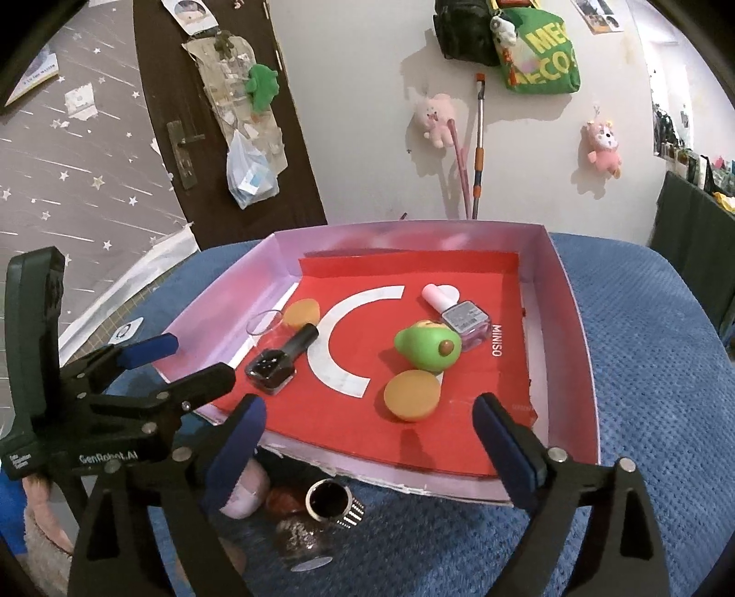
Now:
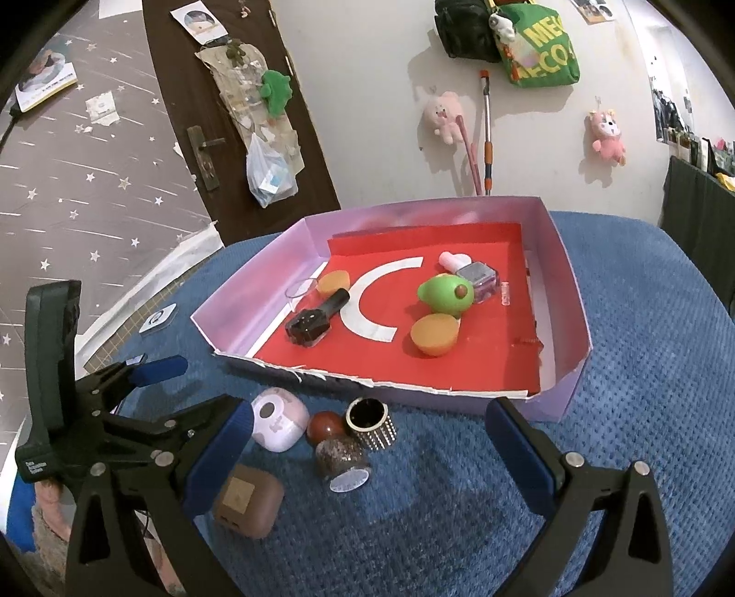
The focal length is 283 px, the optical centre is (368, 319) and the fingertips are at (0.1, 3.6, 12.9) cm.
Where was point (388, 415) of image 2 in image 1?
[353, 504]
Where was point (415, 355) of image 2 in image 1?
[389, 418]
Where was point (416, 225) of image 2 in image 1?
[399, 249]
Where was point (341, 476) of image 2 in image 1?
[301, 563]
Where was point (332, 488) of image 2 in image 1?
[294, 568]
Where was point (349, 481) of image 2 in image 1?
[312, 564]
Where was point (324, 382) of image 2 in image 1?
[281, 458]
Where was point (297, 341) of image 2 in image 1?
[258, 386]
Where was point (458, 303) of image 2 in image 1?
[442, 361]
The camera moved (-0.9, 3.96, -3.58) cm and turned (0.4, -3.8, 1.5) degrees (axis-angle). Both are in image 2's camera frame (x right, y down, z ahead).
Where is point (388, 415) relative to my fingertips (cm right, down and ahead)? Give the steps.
In image 1: (353, 504)
Lens distortion: too large to triangulate
Estimated depth ≈ 15.7 cm
Right of the camera ≈ 1.1 cm
Down from the camera ≈ 5.6 cm
From the fingertips = (right, down, depth) - fingertips = (1.1, 5.6, 15.7) - (0.1, 3.6, 12.9) = (1.0, 2.0, 2.8) cm
Between the fingers? no
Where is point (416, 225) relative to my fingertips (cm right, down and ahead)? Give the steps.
In image 1: (399, 249)
Lens distortion: too large to triangulate
Estimated depth ≈ 32.4 cm
Right of the camera ≈ 5.8 cm
Down from the camera ≈ -11.3 cm
From the fingertips = (right, down, depth) - fingertips = (5.8, -11.3, 32.4) - (0.1, 3.6, 12.9) = (5.7, -14.9, 19.5) cm
Between the fingers? no
